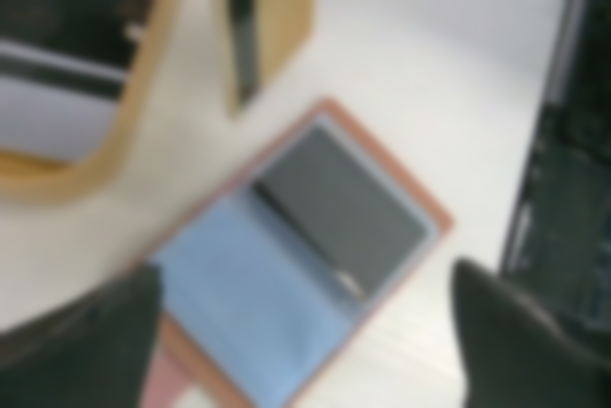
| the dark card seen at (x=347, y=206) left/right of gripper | right |
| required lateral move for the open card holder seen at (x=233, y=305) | left |
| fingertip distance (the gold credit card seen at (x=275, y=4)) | 8.4 centimetres |
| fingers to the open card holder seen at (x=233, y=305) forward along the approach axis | 4.1 centimetres |
